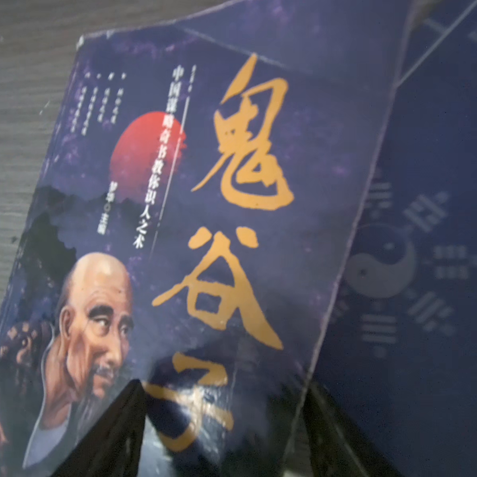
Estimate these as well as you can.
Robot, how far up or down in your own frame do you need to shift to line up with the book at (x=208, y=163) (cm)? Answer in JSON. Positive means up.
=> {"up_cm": 6.6}
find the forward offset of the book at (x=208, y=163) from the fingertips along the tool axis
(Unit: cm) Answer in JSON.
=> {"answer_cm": 4.2}
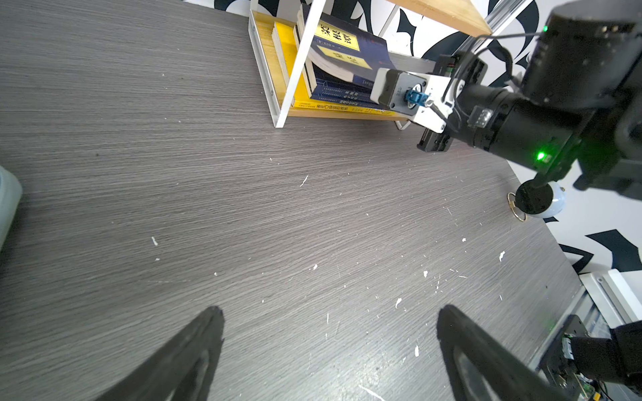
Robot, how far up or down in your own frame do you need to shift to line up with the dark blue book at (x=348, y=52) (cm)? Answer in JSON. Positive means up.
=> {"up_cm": 11.4}
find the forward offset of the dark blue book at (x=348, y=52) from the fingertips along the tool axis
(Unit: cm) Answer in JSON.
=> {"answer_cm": 36.4}
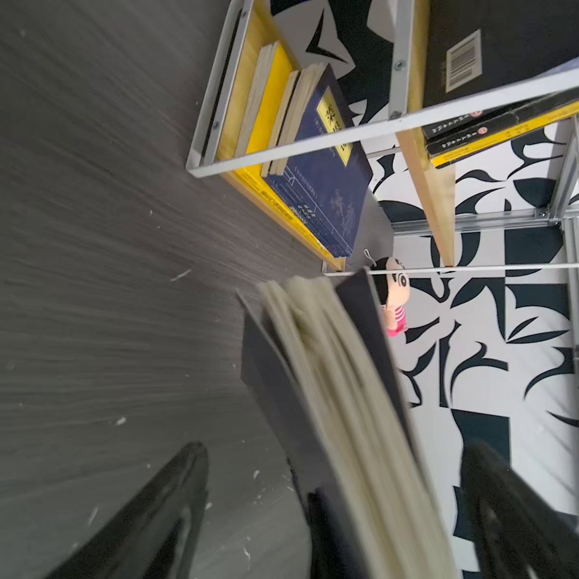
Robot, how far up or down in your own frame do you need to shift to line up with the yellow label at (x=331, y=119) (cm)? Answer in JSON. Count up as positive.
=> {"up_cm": 7.2}
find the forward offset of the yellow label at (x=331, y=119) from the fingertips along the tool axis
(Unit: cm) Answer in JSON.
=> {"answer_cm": 34.7}
